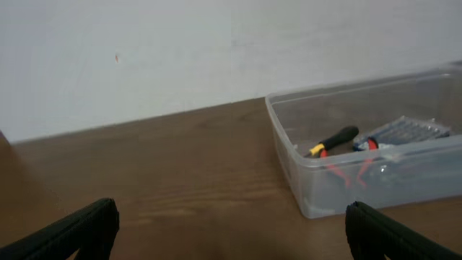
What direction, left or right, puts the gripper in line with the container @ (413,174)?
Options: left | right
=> right
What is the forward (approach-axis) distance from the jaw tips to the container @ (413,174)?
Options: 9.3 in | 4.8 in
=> 4.8 in
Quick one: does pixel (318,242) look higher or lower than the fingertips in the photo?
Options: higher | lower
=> lower
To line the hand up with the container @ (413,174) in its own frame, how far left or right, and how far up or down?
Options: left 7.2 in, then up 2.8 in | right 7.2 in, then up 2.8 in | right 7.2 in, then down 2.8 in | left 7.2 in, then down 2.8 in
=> right 7.2 in, then down 2.8 in
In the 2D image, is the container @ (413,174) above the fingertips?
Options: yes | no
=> yes
